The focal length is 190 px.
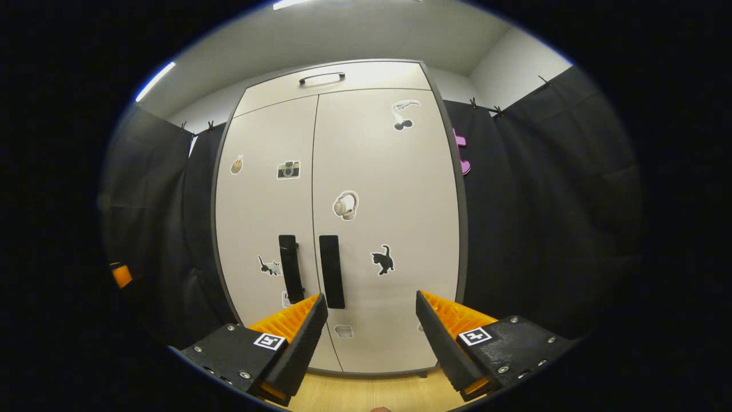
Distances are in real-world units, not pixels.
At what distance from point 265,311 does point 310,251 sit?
9.31 inches

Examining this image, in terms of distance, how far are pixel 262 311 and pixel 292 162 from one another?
1.327ft

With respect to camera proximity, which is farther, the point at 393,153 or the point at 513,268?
the point at 513,268

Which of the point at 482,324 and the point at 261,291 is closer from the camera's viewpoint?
the point at 482,324

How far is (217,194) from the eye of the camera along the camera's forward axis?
0.35m

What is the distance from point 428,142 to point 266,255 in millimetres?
424

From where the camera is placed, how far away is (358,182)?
32.8 cm

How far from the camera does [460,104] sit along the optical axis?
89.4 centimetres

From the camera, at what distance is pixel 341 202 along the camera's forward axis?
0.33 m

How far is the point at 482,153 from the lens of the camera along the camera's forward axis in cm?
83.0

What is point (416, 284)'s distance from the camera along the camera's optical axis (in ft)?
1.01

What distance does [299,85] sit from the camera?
1.205 feet

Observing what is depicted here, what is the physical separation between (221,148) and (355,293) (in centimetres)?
53.7

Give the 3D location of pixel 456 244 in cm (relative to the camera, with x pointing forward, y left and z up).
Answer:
(31.0, -16.6, -7.1)

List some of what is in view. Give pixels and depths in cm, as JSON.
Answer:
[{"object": "pale double-door shoe cabinet", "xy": [394, 171], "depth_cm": 32.7}, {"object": "handle", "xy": [322, 76], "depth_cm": 36.4}]

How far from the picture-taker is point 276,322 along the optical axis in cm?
8.6

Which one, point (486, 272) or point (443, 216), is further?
point (486, 272)

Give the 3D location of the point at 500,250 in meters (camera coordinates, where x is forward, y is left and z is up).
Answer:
(0.759, -0.698, -0.237)
